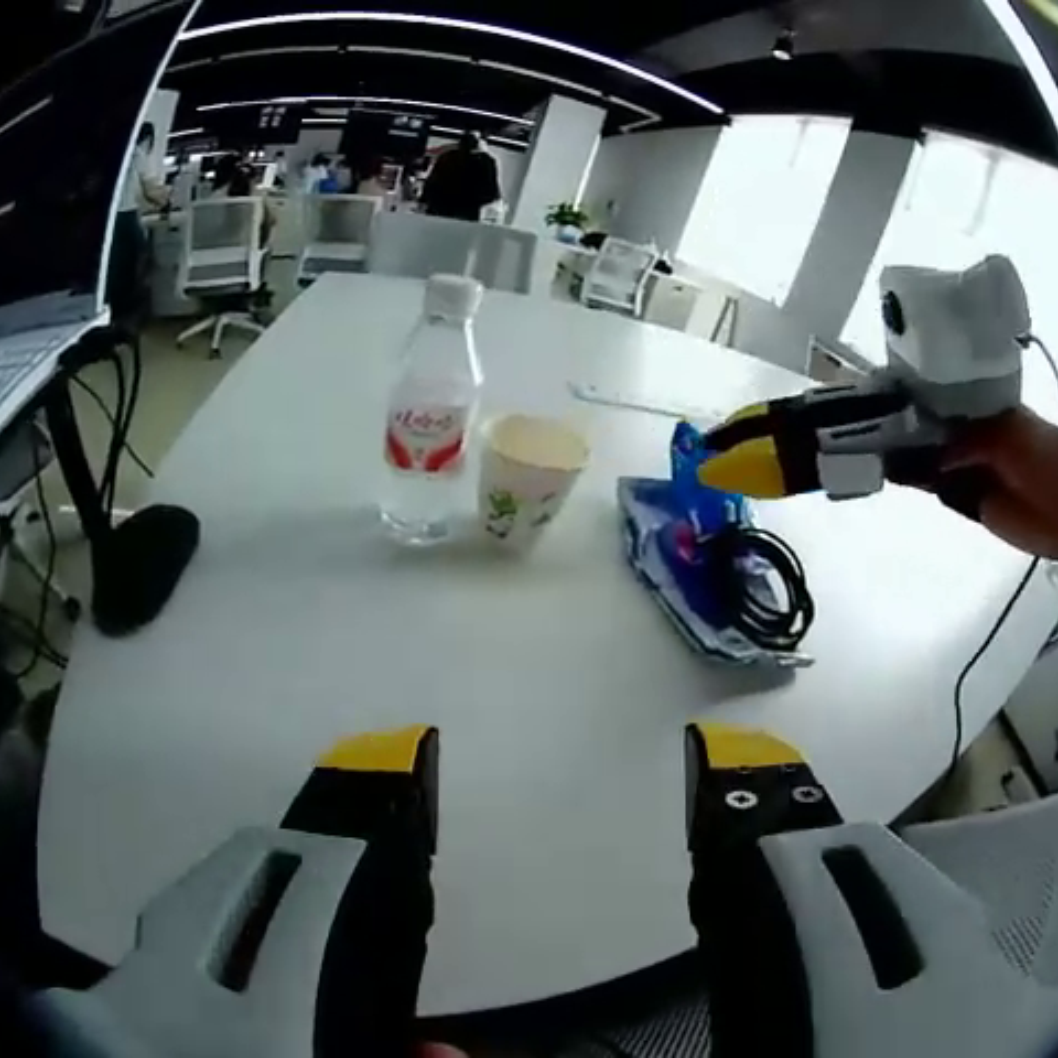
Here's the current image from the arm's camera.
Straight-line distance, the bottle at <433, 402> to the paper cup at <521, 483>: 8 cm.
The breadth of the paper cup at <521, 483> is about 6 cm.
The longest visible dimension of the paper cup at <521, 483> is 9 cm.
In this photo, of the paper cup at <521, 483> and the bottle at <433, 402>, the one closer to the camera is the bottle.
